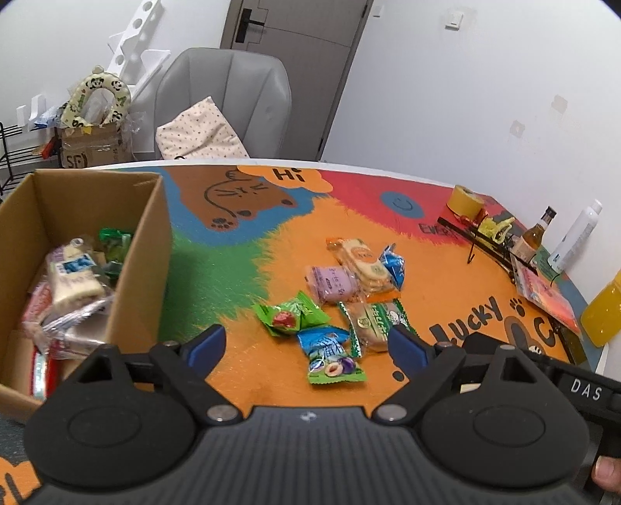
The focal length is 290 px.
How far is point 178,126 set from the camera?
2.646ft

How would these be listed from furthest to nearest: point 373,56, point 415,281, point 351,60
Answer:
point 351,60
point 373,56
point 415,281

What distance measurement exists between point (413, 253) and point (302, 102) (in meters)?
1.758

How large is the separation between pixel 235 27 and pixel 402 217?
5.396 ft

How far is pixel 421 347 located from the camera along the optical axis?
0.105m

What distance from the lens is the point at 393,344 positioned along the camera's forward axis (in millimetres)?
132

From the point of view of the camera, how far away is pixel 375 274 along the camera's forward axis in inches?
12.35

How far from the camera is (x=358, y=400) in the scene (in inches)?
9.06

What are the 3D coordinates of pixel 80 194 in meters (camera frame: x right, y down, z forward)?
(-0.218, -0.063, 0.209)

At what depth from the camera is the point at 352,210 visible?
1.520 feet

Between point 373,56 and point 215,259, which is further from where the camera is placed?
point 373,56

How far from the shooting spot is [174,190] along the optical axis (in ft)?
1.255

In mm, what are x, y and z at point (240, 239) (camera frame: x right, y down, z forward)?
(-80, -25, 344)

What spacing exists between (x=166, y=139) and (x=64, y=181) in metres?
0.710

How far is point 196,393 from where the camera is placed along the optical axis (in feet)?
0.217

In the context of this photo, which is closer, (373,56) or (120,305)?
(120,305)

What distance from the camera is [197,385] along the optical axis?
7.0cm

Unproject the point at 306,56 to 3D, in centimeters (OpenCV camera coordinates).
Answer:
(-0.4, -133.1, 154.7)

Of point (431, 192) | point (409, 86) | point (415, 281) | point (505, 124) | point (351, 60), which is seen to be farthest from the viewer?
point (351, 60)

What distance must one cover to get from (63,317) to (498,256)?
63.7 cm

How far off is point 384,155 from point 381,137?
0.112m

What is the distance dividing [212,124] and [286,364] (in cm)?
87.9
